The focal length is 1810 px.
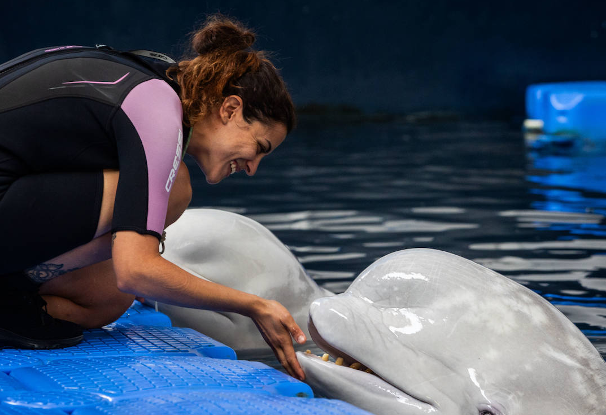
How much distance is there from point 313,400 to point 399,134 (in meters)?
20.3

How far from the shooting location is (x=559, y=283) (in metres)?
8.65

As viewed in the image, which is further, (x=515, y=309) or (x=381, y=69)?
(x=381, y=69)

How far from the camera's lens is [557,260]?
31.5 feet

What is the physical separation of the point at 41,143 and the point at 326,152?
51.3 ft

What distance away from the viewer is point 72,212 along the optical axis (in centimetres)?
487

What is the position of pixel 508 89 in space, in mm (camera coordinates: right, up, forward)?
(3320, 1906, 29364)

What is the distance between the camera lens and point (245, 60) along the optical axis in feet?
16.1

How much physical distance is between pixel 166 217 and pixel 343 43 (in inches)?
956

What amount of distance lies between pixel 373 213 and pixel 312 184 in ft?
9.62

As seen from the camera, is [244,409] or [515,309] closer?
[244,409]

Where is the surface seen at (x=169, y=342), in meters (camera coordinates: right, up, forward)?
(-0.39, -0.39, 5.29)

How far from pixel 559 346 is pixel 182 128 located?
1.19 m

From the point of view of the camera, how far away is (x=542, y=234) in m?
11.0

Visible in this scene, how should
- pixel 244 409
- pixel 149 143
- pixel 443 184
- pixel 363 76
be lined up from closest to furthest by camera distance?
pixel 244 409
pixel 149 143
pixel 443 184
pixel 363 76

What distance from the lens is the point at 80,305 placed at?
18.1 ft

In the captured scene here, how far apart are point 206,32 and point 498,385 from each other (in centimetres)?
125

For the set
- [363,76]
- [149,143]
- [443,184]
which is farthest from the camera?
[363,76]

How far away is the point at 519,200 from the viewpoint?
13.6 m

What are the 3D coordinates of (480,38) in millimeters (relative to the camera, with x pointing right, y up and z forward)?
(2875, 2729, 29378)

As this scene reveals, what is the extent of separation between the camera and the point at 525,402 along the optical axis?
4.86 metres

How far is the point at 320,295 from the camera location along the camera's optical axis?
702 centimetres

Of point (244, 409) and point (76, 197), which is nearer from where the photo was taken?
point (244, 409)
